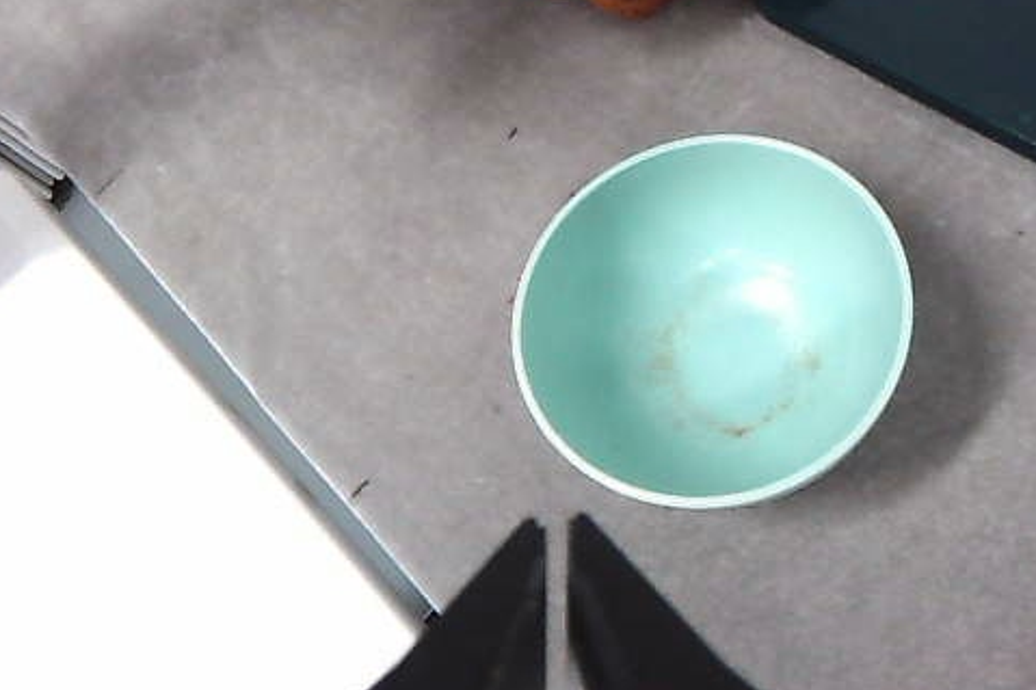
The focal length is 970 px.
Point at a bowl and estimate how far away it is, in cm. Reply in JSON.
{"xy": [712, 321], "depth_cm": 34.5}
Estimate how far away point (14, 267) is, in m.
0.479
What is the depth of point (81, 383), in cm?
43.6
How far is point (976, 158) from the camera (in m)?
0.340
